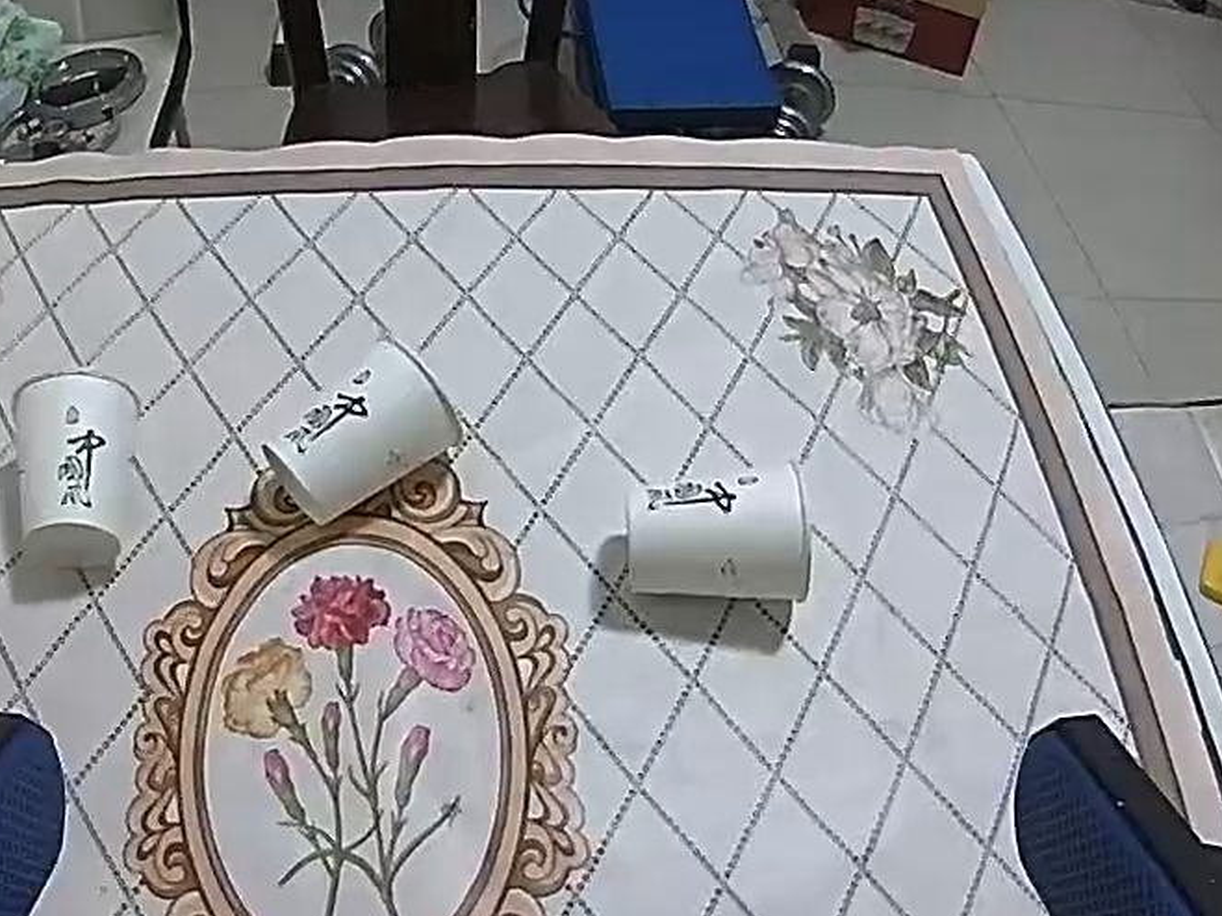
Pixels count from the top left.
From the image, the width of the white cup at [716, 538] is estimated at sixty-three millimetres.
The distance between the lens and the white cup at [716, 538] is five hundred fifty-five millimetres.
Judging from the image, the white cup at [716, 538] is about ninety-one millimetres long.
